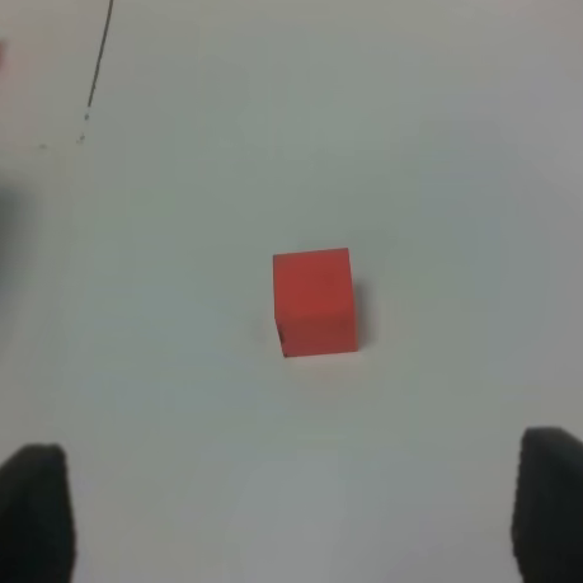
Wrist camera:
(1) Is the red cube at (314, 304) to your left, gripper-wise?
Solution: no
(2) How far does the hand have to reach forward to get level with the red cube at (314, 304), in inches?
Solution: 9 inches
